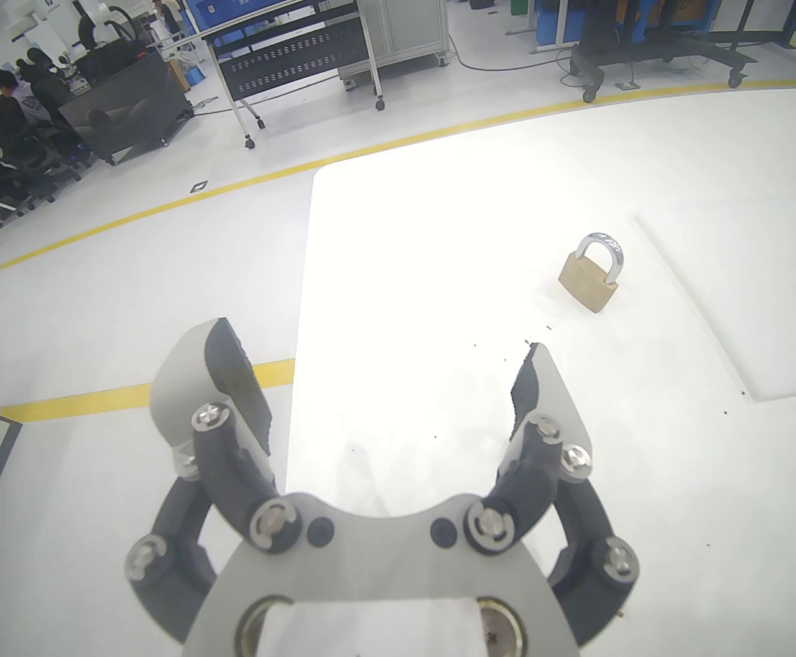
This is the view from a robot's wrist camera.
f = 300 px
In the real world, how wide is the brass padlock?
I'd say 42 mm.
Which is further off, the brass padlock or the silver shackle?
The more distant is the brass padlock.
